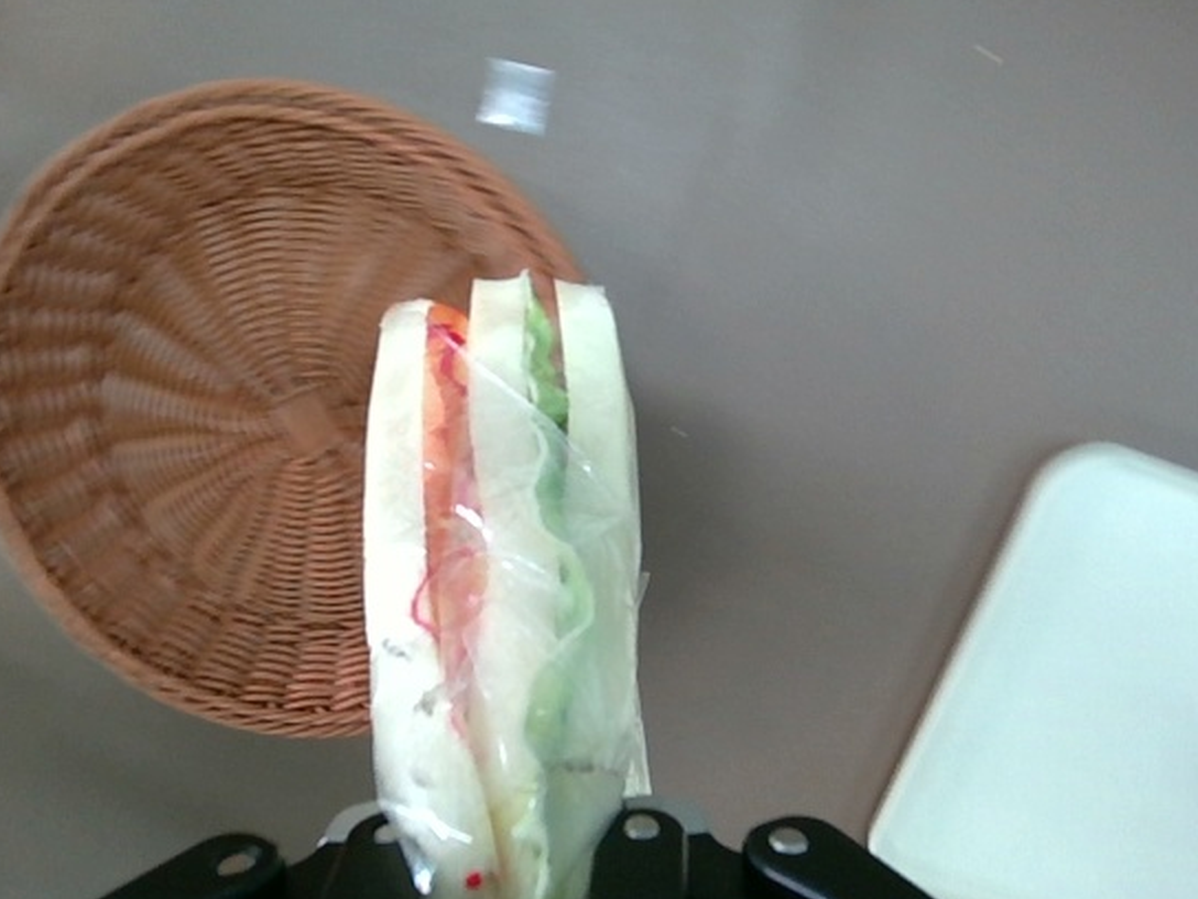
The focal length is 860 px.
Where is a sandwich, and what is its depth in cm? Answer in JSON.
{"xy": [503, 587], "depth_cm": 12.6}
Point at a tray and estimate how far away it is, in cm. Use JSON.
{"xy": [1124, 721], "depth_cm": 44.3}
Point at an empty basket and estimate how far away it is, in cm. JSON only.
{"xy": [199, 432], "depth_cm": 42.1}
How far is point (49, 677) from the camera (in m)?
0.466
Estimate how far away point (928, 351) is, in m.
0.413
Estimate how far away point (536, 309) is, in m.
0.169
